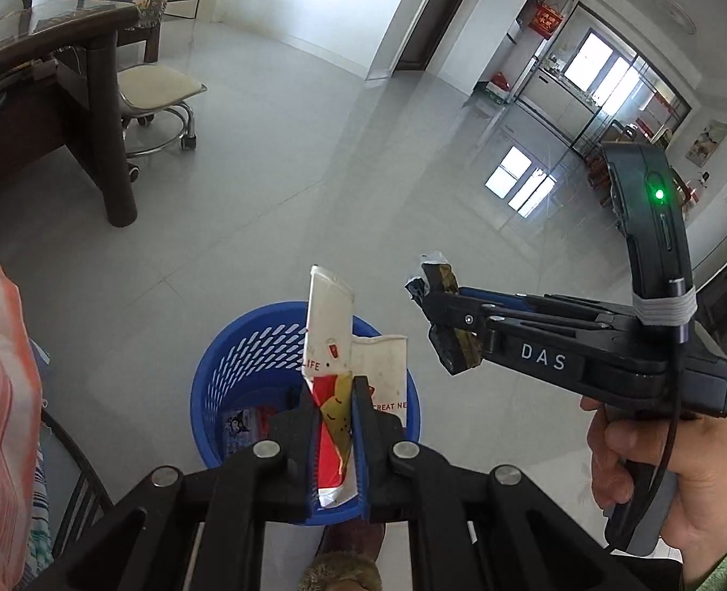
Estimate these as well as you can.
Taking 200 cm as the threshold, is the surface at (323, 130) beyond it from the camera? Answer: No.
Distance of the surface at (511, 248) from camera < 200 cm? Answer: Yes.
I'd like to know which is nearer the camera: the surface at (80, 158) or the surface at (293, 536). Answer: surface at (293, 536)
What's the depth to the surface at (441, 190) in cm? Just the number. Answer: 122.6
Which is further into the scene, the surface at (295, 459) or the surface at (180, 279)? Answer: surface at (180, 279)
